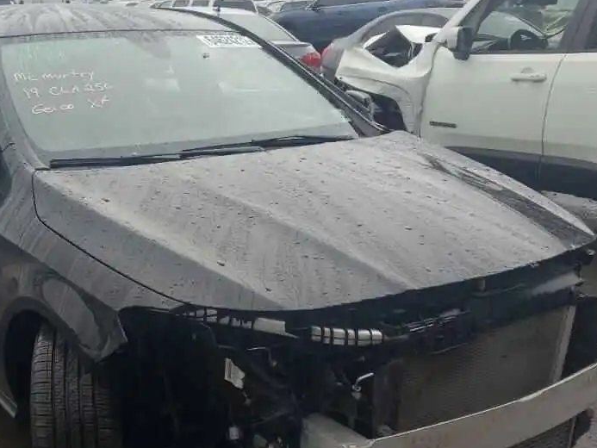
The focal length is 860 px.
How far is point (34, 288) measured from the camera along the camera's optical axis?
2.71 meters

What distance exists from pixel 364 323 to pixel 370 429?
0.97 feet

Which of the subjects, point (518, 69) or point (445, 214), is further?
point (518, 69)

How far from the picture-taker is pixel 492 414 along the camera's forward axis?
8.19ft

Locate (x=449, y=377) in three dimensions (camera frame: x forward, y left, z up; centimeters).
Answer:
(253, -43, -45)

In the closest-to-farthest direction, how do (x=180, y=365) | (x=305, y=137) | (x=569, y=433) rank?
(x=180, y=365)
(x=569, y=433)
(x=305, y=137)

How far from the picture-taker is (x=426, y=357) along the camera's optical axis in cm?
245

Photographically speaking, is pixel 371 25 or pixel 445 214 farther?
pixel 371 25

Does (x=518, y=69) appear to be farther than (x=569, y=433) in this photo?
Yes

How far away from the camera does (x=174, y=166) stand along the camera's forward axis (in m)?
3.11

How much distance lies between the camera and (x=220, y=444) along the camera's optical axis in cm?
258

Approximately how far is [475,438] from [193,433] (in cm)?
83

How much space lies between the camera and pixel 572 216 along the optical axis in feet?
11.0

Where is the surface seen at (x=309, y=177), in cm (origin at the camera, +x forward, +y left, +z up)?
(310, -4, 16)

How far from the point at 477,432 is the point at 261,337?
69 cm

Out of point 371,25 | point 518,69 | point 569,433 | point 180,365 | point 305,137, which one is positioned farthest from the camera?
point 371,25

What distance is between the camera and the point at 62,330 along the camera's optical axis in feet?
8.42

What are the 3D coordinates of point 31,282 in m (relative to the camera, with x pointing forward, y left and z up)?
(2.73, 0.87, -0.19)

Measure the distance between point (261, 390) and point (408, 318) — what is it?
0.47 meters

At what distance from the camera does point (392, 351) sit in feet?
7.76

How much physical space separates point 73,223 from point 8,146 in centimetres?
61

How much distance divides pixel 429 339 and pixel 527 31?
186 inches

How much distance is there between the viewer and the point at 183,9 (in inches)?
189
